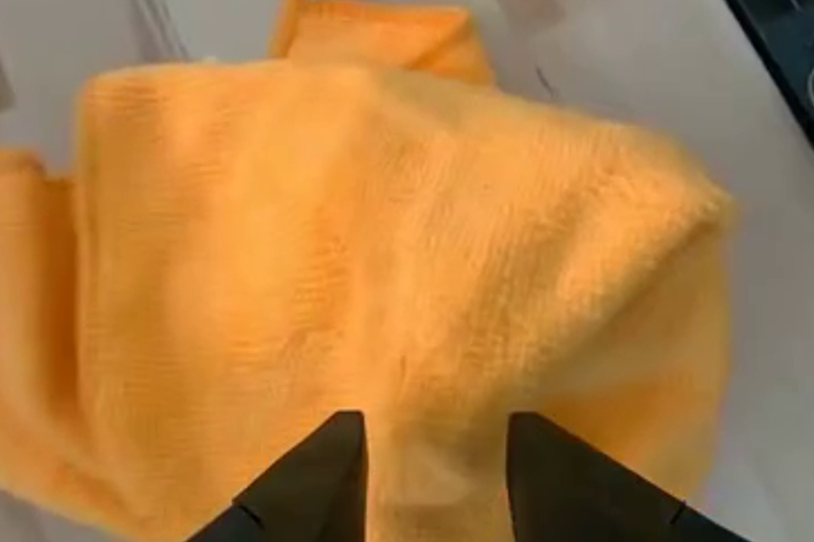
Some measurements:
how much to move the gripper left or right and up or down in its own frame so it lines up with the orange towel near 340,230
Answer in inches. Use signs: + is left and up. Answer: [+0.7, +1.0]
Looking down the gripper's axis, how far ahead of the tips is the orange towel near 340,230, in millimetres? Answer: 38
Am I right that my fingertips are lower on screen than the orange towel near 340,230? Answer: yes
